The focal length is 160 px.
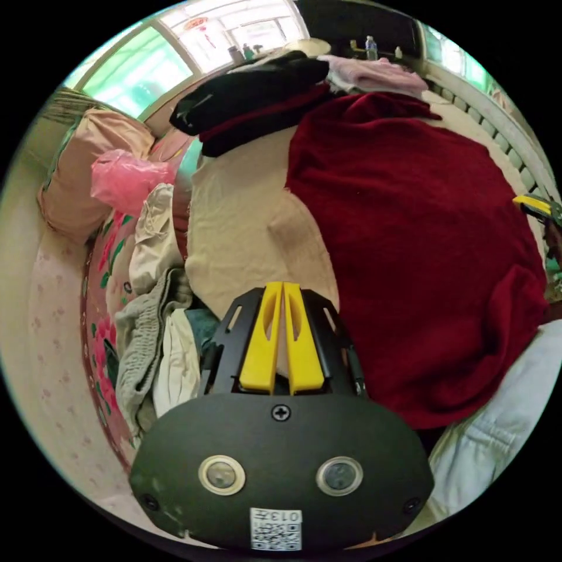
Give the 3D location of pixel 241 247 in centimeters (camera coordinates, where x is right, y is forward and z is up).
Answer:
(-6.4, 24.7, 5.9)

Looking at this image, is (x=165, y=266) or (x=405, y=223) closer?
(x=405, y=223)

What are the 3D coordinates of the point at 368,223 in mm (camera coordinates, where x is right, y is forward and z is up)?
(110, 187, 80)

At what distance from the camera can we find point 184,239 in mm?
292

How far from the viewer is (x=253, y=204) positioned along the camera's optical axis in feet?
0.841

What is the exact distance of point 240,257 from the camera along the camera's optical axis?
24.3 centimetres

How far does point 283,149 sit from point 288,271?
259 millimetres

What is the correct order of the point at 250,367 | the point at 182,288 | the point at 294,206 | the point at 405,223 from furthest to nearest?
the point at 182,288 > the point at 294,206 > the point at 405,223 > the point at 250,367

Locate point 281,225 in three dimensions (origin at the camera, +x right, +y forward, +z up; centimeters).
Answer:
(-0.3, 23.4, 8.8)

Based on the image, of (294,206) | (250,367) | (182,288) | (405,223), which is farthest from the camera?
(182,288)

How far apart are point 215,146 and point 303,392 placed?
469mm

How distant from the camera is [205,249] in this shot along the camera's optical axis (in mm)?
267

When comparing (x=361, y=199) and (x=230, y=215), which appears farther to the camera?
(x=230, y=215)

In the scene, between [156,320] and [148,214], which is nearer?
[156,320]

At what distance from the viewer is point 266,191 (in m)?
0.254

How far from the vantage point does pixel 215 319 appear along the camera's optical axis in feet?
0.835

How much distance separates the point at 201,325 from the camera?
247 mm

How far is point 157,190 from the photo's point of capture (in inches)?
16.53

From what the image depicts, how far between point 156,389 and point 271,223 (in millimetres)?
318

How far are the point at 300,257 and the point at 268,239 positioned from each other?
5.6 centimetres

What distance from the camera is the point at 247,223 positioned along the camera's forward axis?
0.251 metres

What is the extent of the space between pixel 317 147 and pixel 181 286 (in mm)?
405

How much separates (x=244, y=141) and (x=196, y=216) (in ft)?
0.711
